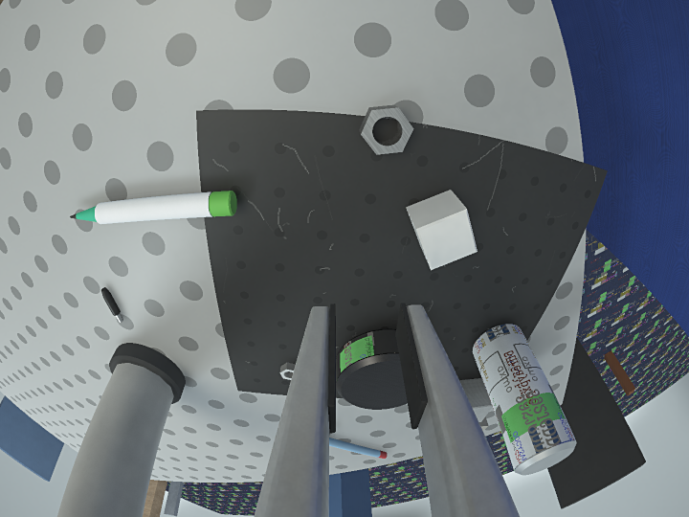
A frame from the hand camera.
[request] Give an estimate of the distance between the plug @ x=112, y=304 and the nut @ x=394, y=141. Give it in millimetres. No need to be exact.
[reply] 273
[request] What's the z-distance of the block @ x=442, y=229 from the camera (millimetres)? No need to be exact.
[reply] 180
[request] The can @ x=371, y=371 from the marker @ x=163, y=208, distance (millimetres)? No need to be exact.
[reply] 196
[request] The can @ x=371, y=371 — depth (millimetres)? No need to be exact.
[reply] 247
[request] Quick one: depth of point x=587, y=237 (millimetres)? No need to be exact.
[reply] 1252
[request] Is the plug @ x=112, y=304 nearer than 100 mm to the camera or not?
[reply] nope
